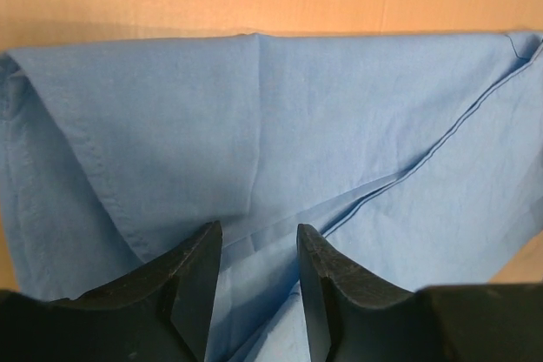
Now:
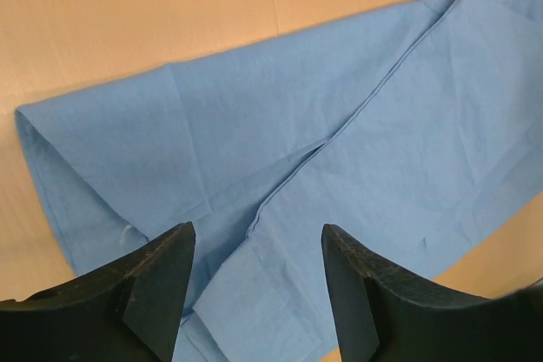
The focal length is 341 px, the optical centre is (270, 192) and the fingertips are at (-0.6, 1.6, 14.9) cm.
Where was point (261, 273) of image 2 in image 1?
[297, 340]
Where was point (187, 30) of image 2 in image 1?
out of view
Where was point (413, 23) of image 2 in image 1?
[499, 61]
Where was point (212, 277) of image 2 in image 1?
[240, 350]
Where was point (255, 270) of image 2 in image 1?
[294, 336]
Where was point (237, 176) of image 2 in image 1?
[293, 208]
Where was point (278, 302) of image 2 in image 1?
out of view
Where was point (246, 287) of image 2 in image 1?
[280, 361]
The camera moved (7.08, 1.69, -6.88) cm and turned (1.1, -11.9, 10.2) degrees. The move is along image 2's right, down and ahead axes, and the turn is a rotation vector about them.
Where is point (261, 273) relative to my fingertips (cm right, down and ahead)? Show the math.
Match in image 1: (297, 340)
Lens distortion: small
With the camera's turn undone = (297, 340) rotated by (-1.1, 11.9, -10.2) degrees = (399, 341)
Shift in x = 399 - 261 = 138 px
Pixels from centre = 399 - 270 = 129 px
Depth = (focal length * move right - pixels from centre * move ahead) / shift = (341 * 7.08 - 129 * (-6.88)) / 138 = (2414.28 - (-887.52)) / 138 = 3301.8 / 138 = 23.9 cm
Right of the camera = (x - centre x) * depth / focal length = (261 - 270) * 23.9 / 341 = -0.6 cm
Down from the camera = (y - centre y) * depth / focal length = (273 - 192) * 23.9 / 341 = 5.7 cm
From the fingertips = (right, down, depth) - fingertips = (-0.6, 5.7, 23.9) - (-0.6, 1.6, 14.9) = (0.0, 4.1, 9.0) cm
Would closing now pinch that exact spot? no
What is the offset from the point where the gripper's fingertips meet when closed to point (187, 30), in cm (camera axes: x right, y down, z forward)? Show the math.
Match in image 1: out of view, so can't triangulate
Estimated depth ~ 20.4 cm
Right of the camera ~ -5.1 cm
Down from the camera ~ -9.8 cm
From the fingertips = (right, down, depth) - fingertips = (-5.1, -9.8, 20.4) - (-0.6, 1.6, 14.9) = (-4.5, -11.4, 5.5) cm
Would closing now pinch that exact spot? no
